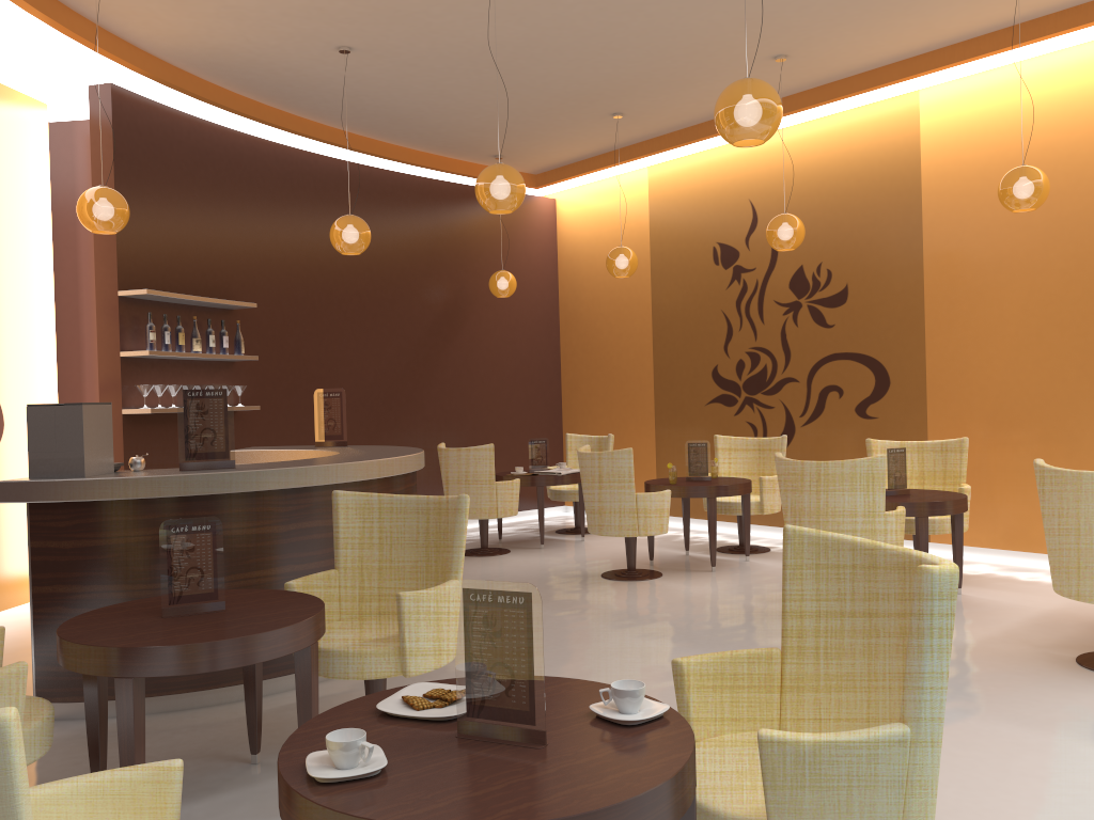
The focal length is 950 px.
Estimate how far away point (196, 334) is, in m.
7.508
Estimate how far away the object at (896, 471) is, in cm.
637.1
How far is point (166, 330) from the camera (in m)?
7.188
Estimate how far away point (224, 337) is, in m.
7.806
